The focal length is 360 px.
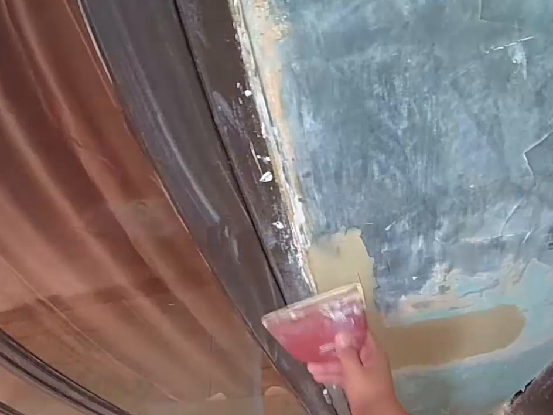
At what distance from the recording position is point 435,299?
458 mm

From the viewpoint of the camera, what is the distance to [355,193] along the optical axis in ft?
1.11

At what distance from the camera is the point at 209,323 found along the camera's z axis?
1.08 m

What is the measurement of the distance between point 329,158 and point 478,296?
33.4 cm

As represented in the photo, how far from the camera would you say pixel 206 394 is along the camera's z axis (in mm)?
1395

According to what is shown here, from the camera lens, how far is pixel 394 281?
1.415 feet

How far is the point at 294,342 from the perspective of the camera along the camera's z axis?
1.396 feet

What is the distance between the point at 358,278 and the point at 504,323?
341 mm

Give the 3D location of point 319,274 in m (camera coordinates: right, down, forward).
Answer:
(0.051, 0.079, 0.420)

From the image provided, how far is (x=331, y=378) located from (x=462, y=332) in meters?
0.28

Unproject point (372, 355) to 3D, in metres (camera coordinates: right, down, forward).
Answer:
(0.117, 0.184, 0.410)

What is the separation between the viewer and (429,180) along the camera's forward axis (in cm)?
32.3

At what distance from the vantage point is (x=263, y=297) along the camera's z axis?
47.1 cm

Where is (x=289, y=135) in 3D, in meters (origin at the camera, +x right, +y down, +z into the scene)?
(0.010, -0.060, 0.297)

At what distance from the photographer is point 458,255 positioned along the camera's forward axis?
0.40 meters
